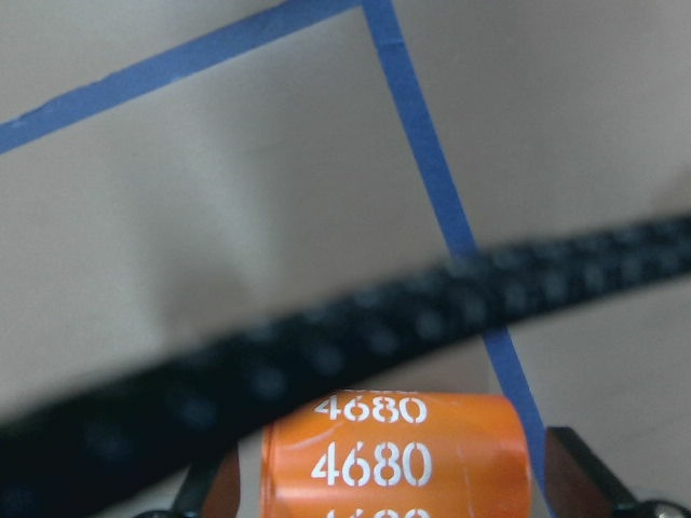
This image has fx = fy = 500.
point <347, 430> depth estimate: 153 millimetres.
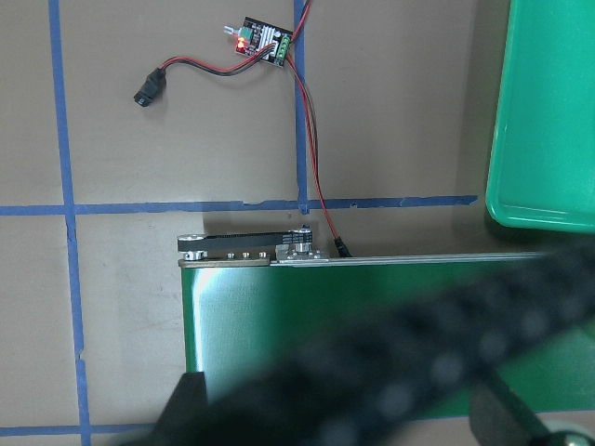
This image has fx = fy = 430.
point <133, 321> depth estimate: 456 millimetres.
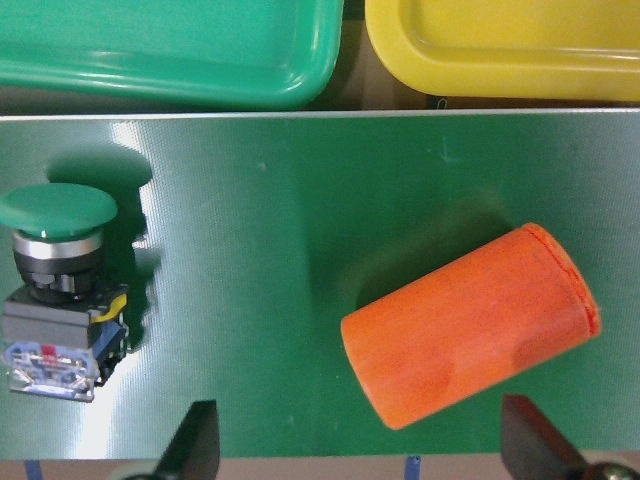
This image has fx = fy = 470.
point <43, 110> depth estimate: 236 millimetres.
